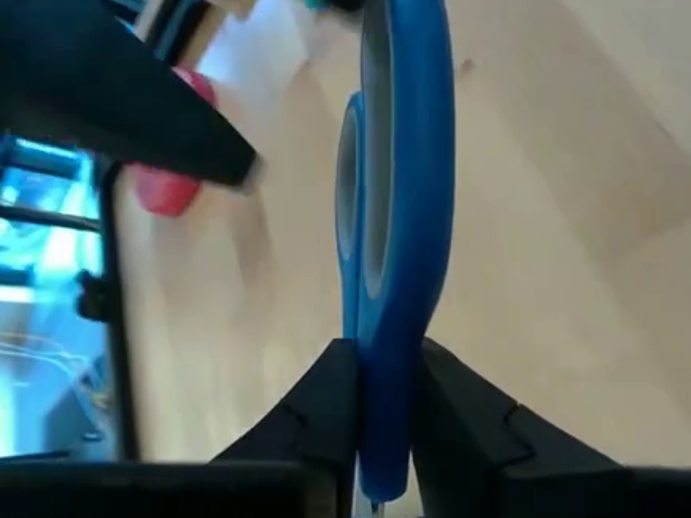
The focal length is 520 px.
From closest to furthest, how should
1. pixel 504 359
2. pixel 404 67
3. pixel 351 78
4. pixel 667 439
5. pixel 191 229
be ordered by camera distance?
pixel 404 67
pixel 667 439
pixel 504 359
pixel 351 78
pixel 191 229

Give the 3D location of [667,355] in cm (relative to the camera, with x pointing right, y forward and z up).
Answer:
(11.7, 18.7, -3.5)

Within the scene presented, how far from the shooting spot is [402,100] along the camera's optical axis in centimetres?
7.9

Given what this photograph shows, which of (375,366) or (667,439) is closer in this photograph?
(375,366)

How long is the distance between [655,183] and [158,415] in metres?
0.466

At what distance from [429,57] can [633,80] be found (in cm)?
17.1

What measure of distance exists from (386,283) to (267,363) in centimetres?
30.2

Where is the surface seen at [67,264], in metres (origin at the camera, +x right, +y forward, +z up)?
(-2.087, 3.802, -0.042)

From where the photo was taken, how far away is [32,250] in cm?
423.8

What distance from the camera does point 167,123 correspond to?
12.0 cm

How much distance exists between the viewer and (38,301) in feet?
13.909

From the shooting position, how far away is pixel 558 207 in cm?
22.4

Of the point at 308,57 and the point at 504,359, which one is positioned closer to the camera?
the point at 504,359

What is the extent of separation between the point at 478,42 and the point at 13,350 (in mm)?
4725

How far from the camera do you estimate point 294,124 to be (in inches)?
15.11

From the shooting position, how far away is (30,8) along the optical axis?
0.111m

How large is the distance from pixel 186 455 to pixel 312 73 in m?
0.335

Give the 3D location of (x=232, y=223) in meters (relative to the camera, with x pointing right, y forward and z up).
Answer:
(-0.096, 0.437, 0.030)

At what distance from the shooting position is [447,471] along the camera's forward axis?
0.250 ft

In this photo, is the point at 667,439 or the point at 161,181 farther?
the point at 161,181

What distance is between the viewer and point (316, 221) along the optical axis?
0.350 m

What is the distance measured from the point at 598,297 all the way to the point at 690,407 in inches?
1.95

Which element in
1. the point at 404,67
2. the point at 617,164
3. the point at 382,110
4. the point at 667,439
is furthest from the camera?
the point at 617,164
